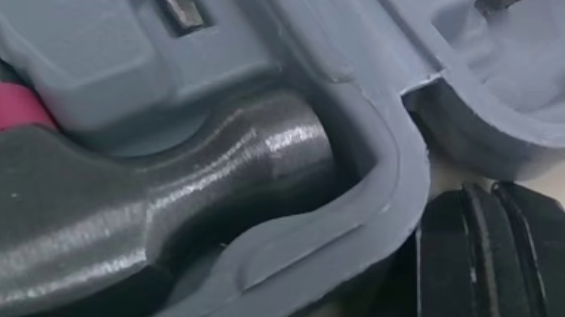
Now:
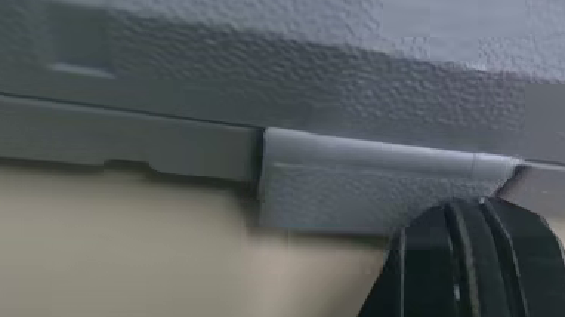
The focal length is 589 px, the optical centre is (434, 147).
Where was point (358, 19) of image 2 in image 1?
moved
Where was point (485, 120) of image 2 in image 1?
moved
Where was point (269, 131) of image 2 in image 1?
moved
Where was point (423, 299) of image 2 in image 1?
on the gripper
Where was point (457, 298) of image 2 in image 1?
on the gripper
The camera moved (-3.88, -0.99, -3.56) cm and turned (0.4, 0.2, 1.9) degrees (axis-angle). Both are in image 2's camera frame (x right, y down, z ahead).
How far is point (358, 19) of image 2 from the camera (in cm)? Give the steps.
In image 1: it moved, so can't triangulate
Estimated depth: about 7.5 cm
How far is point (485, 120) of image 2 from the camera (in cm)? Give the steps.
In image 1: it moved, so can't triangulate
Estimated depth: about 8.5 cm
